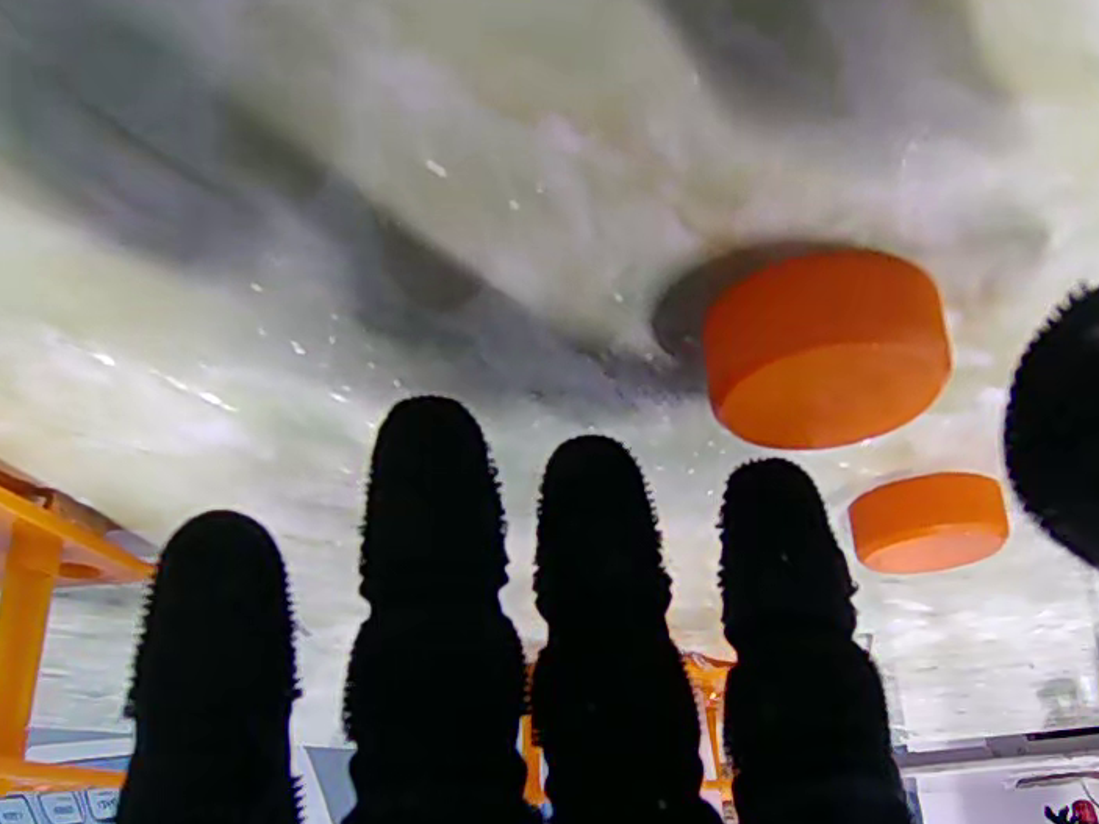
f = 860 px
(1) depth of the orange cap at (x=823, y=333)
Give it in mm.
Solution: ~107 millimetres
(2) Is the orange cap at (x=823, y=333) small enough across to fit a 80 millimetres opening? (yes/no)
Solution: yes
